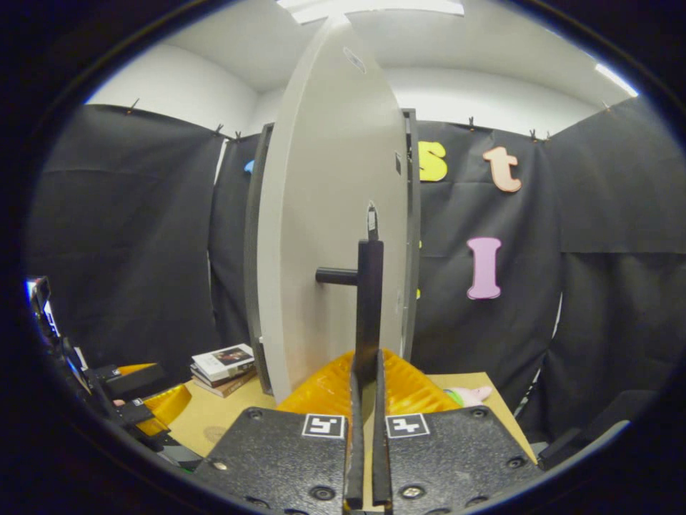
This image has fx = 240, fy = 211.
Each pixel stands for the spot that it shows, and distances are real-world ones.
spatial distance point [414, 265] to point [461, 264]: 629 mm
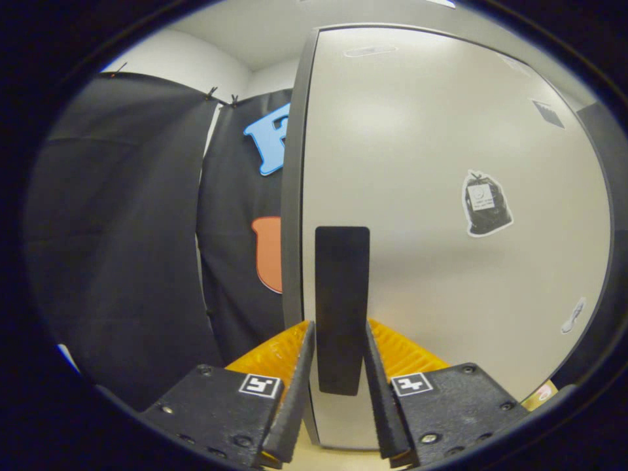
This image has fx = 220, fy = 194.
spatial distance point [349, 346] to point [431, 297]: 67 mm
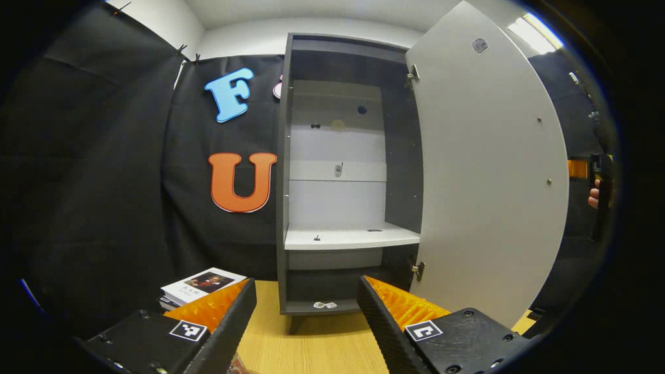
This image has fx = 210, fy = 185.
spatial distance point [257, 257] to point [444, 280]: 737 mm
